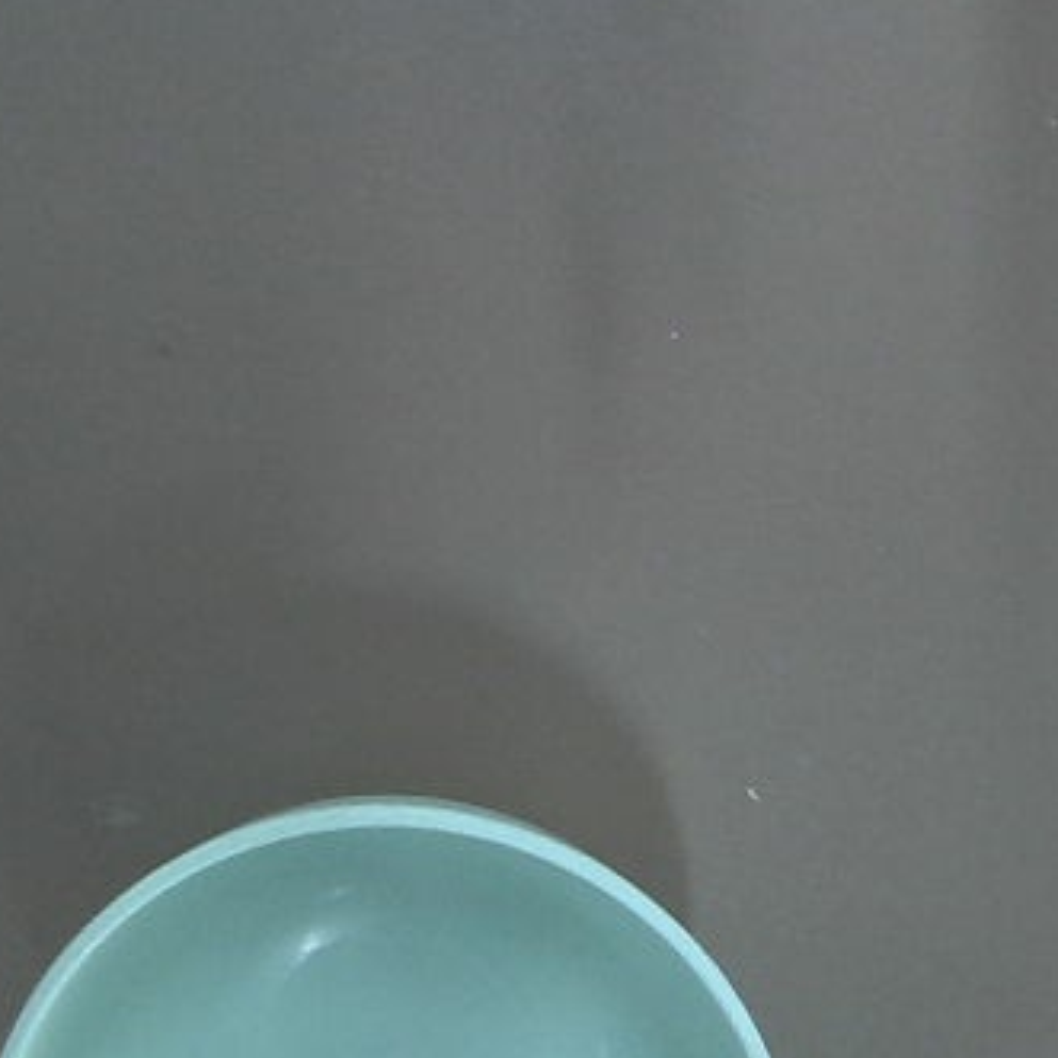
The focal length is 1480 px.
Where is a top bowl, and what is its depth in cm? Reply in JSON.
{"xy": [365, 1014], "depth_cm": 29.1}
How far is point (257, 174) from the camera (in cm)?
28.4
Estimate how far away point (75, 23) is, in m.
0.282
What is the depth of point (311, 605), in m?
0.290
